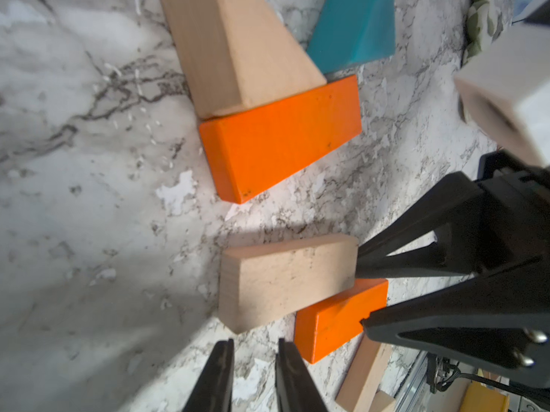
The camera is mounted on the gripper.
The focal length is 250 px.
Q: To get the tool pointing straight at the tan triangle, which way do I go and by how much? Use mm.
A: 1 millimeter left, then 89 millimeters up
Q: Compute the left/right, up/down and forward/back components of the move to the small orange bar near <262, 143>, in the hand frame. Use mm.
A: 4 millimeters right, then 65 millimeters up, then 33 millimeters forward
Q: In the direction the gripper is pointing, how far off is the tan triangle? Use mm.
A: Roughly 17 millimeters
